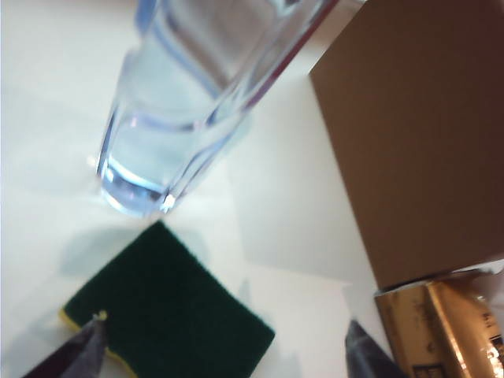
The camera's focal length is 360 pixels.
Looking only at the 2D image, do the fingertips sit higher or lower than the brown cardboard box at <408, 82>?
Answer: lower
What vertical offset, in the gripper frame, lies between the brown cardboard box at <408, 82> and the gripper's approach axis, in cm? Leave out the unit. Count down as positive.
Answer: -1.7
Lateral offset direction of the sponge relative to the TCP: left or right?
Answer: left
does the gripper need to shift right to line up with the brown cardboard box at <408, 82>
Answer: yes
